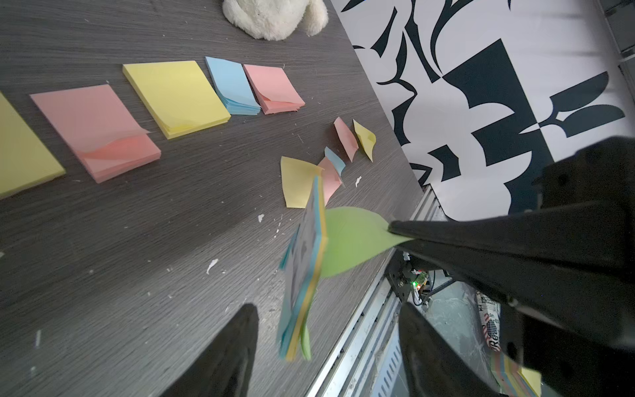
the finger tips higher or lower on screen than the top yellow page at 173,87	Lower
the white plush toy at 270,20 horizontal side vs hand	Left
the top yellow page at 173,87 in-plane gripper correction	Left: 6.5 inches, up: 2.9 inches
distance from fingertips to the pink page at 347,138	15.9 inches
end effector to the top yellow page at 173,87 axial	8.0 inches
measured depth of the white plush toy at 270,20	12.9 inches
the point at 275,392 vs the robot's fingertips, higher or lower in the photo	Lower
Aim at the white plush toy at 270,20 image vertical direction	Up
